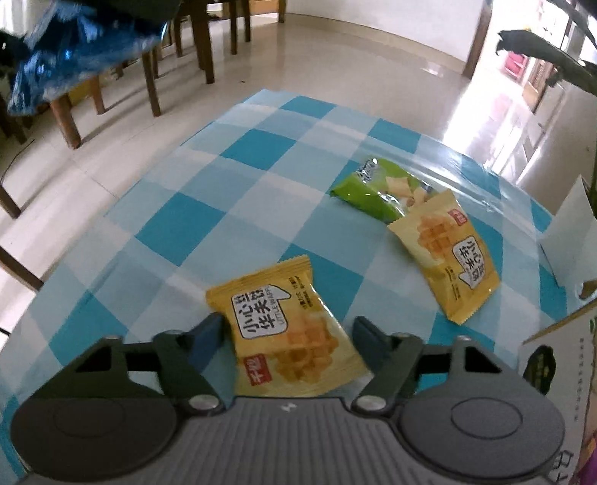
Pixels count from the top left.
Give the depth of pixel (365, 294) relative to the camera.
Approximately 17.4 centimeters
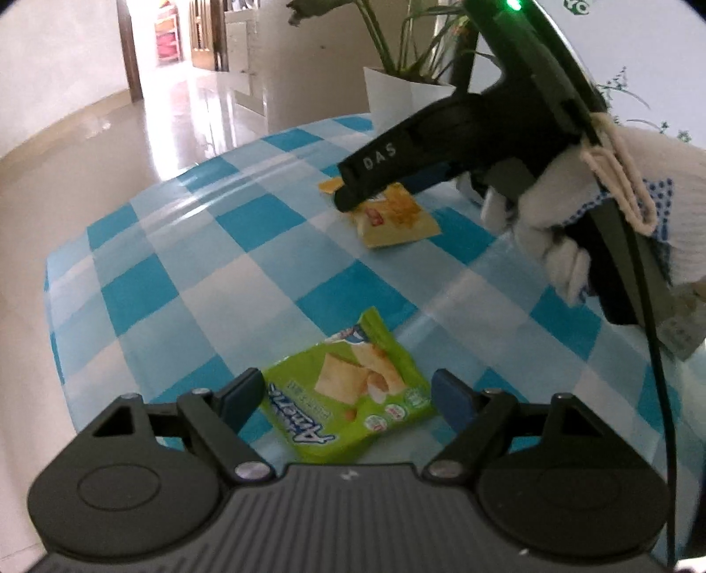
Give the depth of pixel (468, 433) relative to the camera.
Approximately 7.2 centimeters
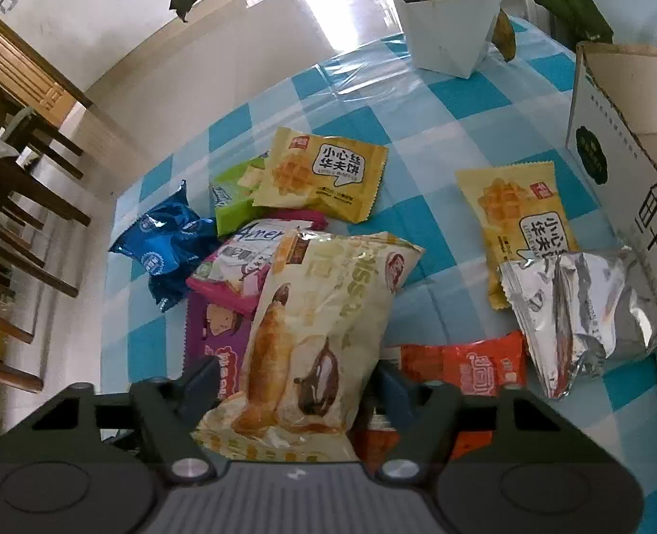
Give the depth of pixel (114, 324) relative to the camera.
Approximately 30.6 centimeters
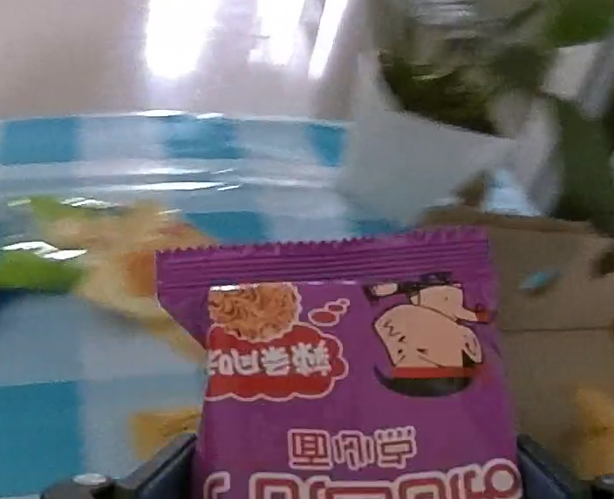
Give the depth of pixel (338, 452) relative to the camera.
Approximately 12.5 centimeters
